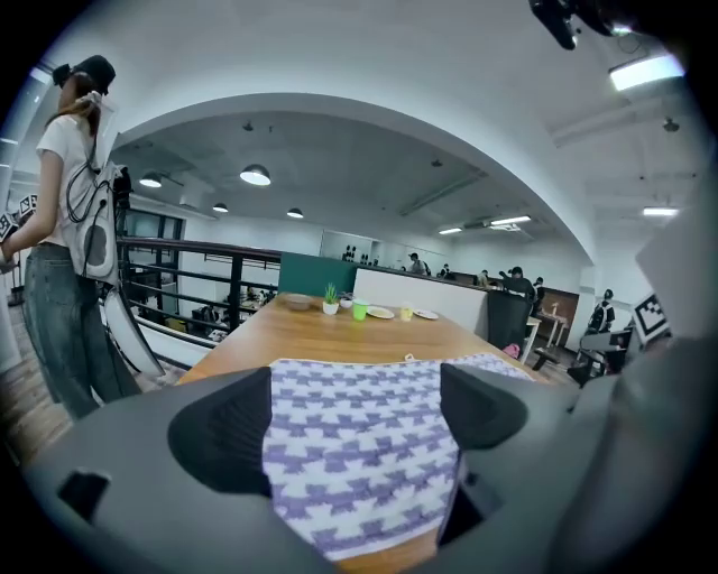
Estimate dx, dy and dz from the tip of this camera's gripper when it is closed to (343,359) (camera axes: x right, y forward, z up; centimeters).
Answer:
(-4.4, 29.2, -13.1)

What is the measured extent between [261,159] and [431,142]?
403.4cm

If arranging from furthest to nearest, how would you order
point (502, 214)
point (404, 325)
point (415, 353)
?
point (502, 214) > point (404, 325) > point (415, 353)

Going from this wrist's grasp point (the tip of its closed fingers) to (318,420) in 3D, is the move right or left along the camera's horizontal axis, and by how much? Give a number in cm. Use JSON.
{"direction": "left", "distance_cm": 7.0}

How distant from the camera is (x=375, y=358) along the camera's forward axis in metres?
0.430

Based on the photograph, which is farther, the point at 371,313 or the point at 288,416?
the point at 371,313

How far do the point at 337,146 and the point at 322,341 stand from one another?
383.7 centimetres

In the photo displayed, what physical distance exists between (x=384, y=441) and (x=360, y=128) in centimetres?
370.2

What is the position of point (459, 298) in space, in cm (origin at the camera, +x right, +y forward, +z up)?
(75.1, 114.6, -9.7)

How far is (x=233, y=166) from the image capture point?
10.832 ft

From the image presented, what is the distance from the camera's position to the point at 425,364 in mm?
427

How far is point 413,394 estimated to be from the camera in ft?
1.011

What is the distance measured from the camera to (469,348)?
1.883ft

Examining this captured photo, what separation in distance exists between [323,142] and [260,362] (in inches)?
154.54

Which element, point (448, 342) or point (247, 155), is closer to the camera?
point (448, 342)

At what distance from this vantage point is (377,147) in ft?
9.116

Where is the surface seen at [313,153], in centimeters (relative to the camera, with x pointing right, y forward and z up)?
(-97.2, 306.4, 289.8)

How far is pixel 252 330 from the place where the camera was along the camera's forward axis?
0.439 metres

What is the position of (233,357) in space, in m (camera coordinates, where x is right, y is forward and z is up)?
(-0.270, 0.303, -0.156)

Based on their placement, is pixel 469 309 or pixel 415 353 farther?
pixel 469 309

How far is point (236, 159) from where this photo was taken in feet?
10.026

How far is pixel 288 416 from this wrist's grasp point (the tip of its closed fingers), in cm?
21.2

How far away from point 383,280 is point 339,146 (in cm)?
338.7

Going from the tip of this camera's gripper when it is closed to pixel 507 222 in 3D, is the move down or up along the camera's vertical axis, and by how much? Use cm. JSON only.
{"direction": "up", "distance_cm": 179.6}

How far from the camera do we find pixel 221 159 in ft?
9.651

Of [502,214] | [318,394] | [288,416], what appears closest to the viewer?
[288,416]

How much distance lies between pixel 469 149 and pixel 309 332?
1844mm
